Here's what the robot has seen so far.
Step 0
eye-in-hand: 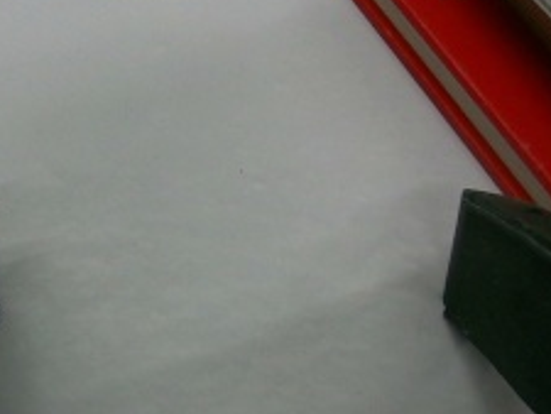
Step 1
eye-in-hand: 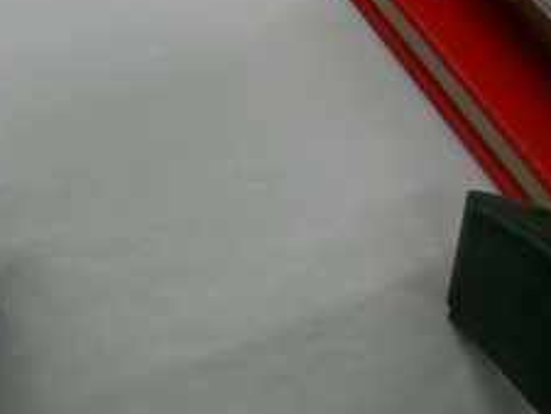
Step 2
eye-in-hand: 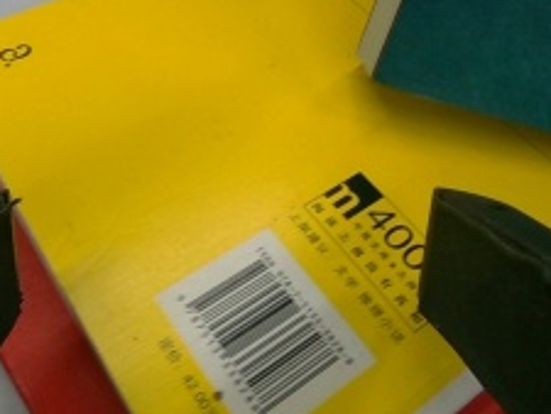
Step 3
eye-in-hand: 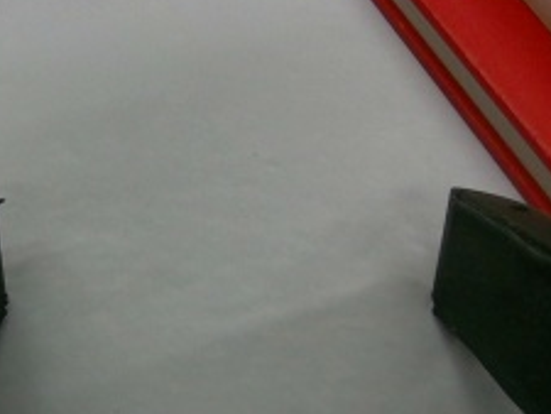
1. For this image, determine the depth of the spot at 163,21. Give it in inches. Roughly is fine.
5
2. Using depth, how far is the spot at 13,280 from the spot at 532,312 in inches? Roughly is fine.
3
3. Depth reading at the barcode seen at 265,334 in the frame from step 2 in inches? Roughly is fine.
4
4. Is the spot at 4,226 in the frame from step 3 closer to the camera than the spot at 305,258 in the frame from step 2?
yes
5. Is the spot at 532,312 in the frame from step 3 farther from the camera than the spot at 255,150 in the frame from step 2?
no
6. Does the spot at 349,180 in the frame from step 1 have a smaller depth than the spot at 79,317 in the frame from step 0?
no
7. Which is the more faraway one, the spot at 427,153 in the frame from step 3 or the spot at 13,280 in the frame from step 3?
spot at 427,153 in the frame from step 3
